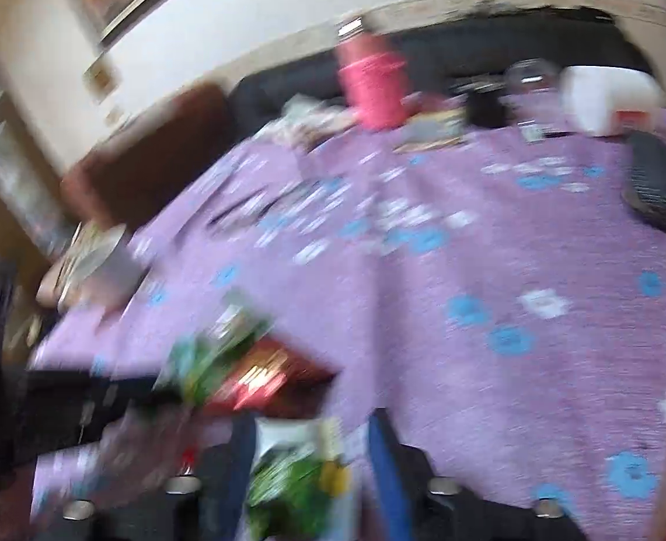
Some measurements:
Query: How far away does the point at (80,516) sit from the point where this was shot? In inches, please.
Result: 2.0
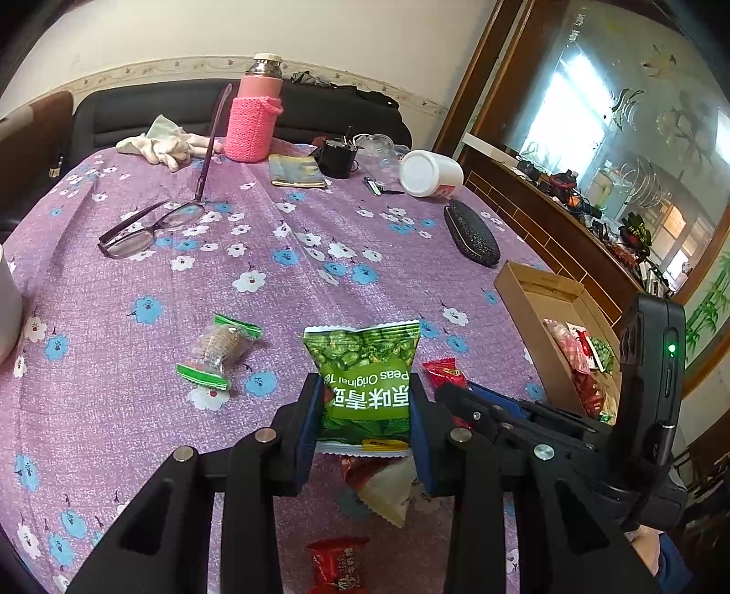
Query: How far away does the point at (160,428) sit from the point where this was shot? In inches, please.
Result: 4.6
